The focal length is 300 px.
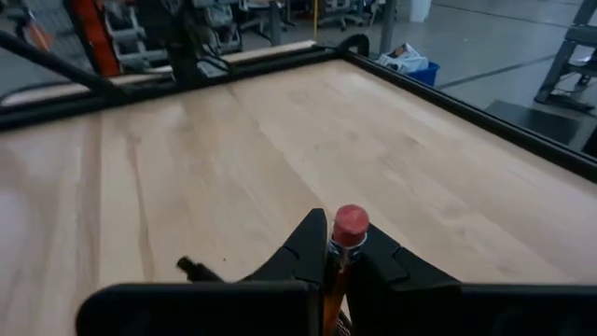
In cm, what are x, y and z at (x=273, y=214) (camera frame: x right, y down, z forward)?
(-2.7, 4.7, 31.3)

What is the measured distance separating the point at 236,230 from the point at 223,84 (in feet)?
1.10

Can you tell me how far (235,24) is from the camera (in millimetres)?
2084

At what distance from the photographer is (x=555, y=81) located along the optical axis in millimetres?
2052

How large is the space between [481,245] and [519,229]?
49 mm

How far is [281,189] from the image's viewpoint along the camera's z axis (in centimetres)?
33.9

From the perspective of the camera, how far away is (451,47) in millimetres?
2935

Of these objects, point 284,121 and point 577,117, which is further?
point 577,117

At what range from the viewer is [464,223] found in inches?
11.86

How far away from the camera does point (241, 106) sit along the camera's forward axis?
18.98 inches

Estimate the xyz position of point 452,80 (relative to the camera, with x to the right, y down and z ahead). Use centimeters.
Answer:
(120.2, -69.4, 236.3)

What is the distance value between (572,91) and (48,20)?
140.29 inches

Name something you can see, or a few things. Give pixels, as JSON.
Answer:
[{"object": "pink eraser", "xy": [350, 224]}]

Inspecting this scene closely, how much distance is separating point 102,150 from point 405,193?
1.272ft

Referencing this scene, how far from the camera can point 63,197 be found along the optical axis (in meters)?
0.33

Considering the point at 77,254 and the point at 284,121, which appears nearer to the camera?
the point at 77,254

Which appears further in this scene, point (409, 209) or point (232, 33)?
point (232, 33)

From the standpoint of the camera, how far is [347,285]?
84 millimetres
